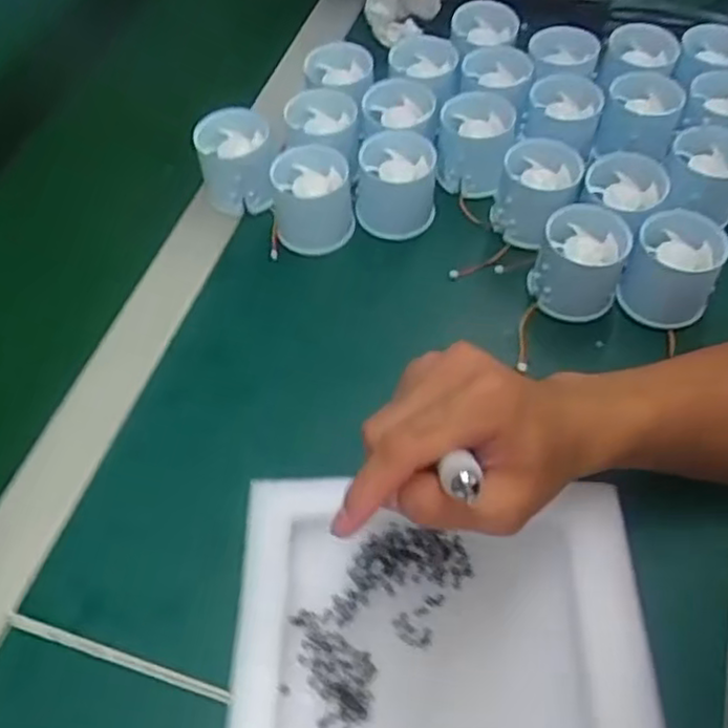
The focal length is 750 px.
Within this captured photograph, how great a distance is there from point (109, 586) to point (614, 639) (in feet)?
0.83

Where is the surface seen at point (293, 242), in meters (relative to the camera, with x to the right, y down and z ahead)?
(-0.048, -0.082, 0.505)

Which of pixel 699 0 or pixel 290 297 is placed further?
pixel 699 0

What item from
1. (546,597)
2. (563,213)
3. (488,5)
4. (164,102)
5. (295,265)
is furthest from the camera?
(164,102)

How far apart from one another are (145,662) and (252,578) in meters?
0.07

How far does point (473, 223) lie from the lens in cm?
51.8

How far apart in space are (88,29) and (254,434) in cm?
80.9

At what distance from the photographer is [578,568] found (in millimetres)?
364

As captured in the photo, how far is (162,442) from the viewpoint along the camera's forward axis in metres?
0.43

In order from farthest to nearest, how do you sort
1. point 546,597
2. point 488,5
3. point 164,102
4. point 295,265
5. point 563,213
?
1. point 164,102
2. point 488,5
3. point 295,265
4. point 563,213
5. point 546,597

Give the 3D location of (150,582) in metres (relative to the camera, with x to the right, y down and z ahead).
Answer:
(-0.113, 0.116, 0.396)

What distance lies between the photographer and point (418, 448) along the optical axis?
0.29m

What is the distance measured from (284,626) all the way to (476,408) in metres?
0.15

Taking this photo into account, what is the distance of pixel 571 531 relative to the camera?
37.0 cm

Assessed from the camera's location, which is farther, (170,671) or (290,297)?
(290,297)

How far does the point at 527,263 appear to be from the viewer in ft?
1.60

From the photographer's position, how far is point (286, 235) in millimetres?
504

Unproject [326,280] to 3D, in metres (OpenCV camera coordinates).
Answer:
(-0.025, -0.056, 0.502)

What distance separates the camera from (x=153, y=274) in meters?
0.49

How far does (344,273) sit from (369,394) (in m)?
0.09

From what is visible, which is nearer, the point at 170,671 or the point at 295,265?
the point at 170,671

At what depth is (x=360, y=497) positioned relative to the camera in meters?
0.29

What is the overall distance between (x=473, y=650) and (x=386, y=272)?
0.828ft
